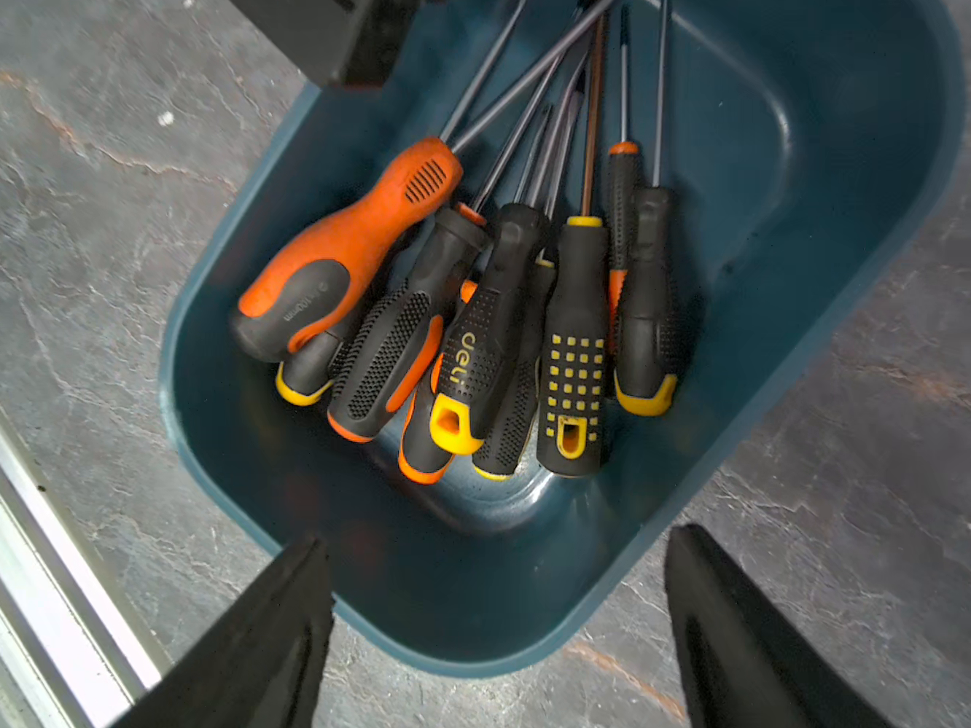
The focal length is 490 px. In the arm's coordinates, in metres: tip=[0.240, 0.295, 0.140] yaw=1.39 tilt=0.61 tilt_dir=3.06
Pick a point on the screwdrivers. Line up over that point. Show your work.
Screwdrivers: pixel (574, 335)
Spot straight below the gripper: (514, 465)
Gap right in the image ≈ 0.024 m
Gap up in the image ≈ 0.048 m
Image right, in the arm's axes = (cos(yaw), sin(yaw)) = (cos(1.39), sin(1.39)) = (0.180, 0.984)
Image up, in the arm's axes = (-sin(yaw), cos(yaw)) = (-0.984, 0.180)
Move = gap right × image right + gap up × image up = 0.024 × (0.180, 0.984) + 0.048 × (-0.984, 0.180) = (-0.043, 0.032) m
New position = tip + move = (0.240, 0.295) + (-0.043, 0.032) = (0.197, 0.327) m
Distance to move = √((-0.043)² + 0.032²) = 0.054 m
Lined up before moving (within 0.02 m)? 0.054 ≥ 0.02, so no
